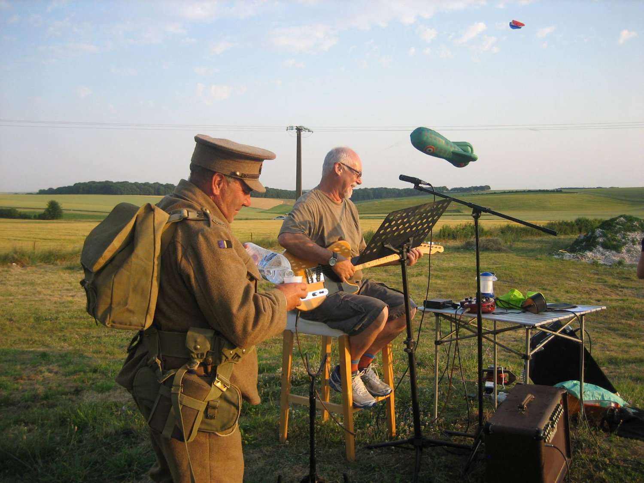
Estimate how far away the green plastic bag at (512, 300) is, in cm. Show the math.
Edges: (495, 298), (525, 298)
True span ~ 25.3 cm
Span in the image = 525 - 495 = 30 px
Focal length ~ 520 px
Depth = focal length * true span / span in the image = 520 * 25.3 / 30 = 438.5 cm
